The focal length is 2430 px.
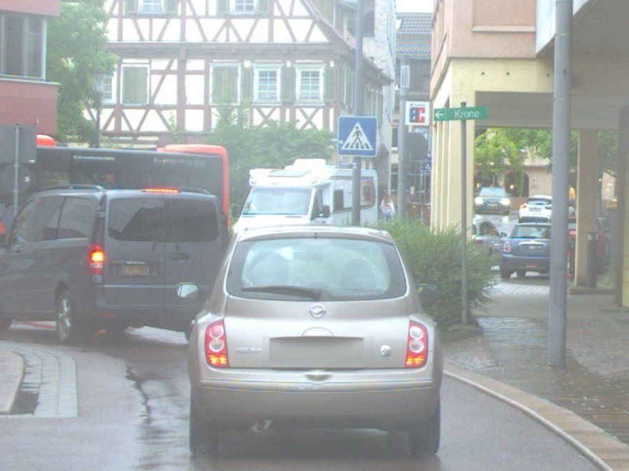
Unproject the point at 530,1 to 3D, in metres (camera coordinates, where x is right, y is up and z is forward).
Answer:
(2.90, 3.14, 32.61)

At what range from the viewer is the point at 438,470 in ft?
49.8

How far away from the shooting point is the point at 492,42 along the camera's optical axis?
32.6 meters

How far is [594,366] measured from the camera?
24813 millimetres

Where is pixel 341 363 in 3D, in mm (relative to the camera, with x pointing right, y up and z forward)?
(166, -801, 15213)

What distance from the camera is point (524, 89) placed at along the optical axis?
32618 mm

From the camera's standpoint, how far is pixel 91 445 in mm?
16810

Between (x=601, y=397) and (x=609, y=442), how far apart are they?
4662 mm

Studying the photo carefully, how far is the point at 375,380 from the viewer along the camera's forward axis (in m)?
15.2

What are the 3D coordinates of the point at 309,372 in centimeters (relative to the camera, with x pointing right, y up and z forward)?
(-3, -85, 1518)

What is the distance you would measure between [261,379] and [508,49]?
18.0 metres

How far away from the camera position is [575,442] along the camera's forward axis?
17127 millimetres

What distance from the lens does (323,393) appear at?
15136 mm

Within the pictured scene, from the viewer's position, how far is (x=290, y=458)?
50.8 ft
